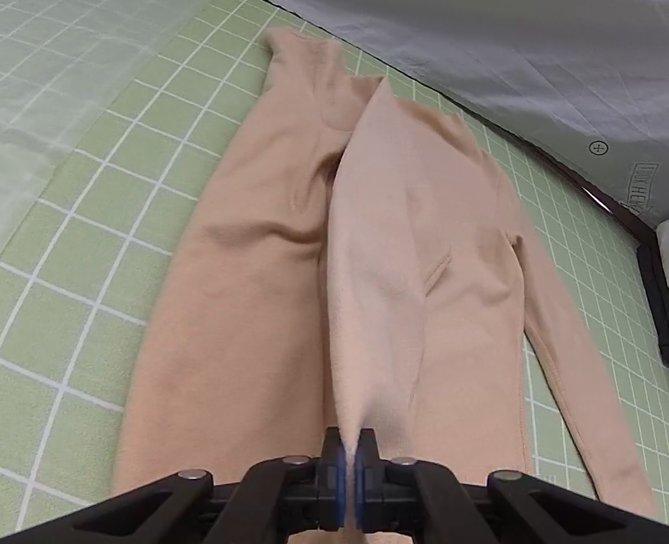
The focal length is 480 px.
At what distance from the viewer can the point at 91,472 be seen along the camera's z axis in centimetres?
17.5

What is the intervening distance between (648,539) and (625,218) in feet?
2.63

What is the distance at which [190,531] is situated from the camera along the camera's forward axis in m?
0.08

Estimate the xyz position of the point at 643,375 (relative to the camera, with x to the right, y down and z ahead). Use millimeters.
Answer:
(373, 116, 476)

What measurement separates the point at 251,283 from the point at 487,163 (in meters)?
0.34

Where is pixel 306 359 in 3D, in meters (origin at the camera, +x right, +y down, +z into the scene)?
(-0.016, 0.047, 0.256)

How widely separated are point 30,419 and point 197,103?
0.26m

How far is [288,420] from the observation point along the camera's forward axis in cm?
23.1

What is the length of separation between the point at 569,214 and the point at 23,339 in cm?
63.6

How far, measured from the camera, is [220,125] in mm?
342

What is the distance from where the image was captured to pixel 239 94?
14.79 inches

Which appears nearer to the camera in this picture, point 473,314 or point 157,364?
point 157,364

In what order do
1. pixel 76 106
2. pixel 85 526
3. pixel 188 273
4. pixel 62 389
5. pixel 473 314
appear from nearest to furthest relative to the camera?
pixel 85 526
pixel 62 389
pixel 188 273
pixel 76 106
pixel 473 314

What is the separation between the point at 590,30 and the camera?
48.6cm

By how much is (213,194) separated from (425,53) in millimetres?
409

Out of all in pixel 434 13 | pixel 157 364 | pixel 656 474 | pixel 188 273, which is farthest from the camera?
pixel 434 13

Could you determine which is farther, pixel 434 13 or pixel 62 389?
pixel 434 13

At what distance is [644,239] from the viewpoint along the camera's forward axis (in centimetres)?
72.6

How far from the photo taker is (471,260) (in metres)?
0.39

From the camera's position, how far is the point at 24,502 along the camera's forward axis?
0.15 m

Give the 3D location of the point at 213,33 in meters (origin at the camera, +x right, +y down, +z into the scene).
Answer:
(-0.119, -0.237, 0.417)

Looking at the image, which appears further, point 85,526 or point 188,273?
point 188,273

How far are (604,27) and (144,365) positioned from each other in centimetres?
61.9
